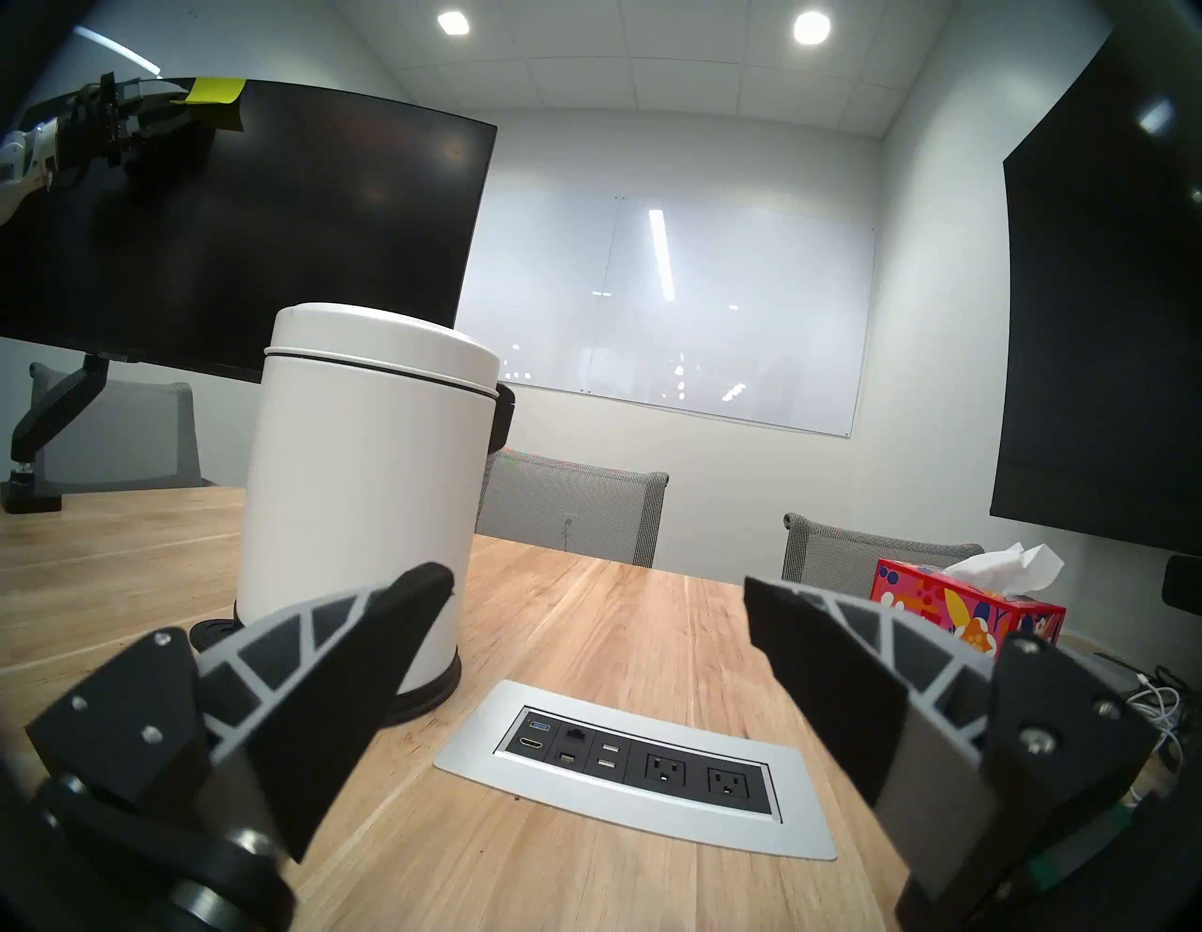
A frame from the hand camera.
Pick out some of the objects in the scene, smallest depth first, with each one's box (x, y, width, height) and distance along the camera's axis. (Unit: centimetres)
- white trash can: [235, 303, 278, 421]; 26.5 cm
- yellow sticky note: [182, 77, 64, 27]; 37.3 cm
- black monitor: [0, 81, 496, 300]; 43.5 cm
- red tissue box: [871, 559, 194, 97]; 44.8 cm
- gray mesh chair: [782, 513, 202, 85]; 86.8 cm
- gray mesh chair: [477, 448, 192, 119]; 99.6 cm
- whiteboard: [457, 186, 418, 250]; 247.3 cm

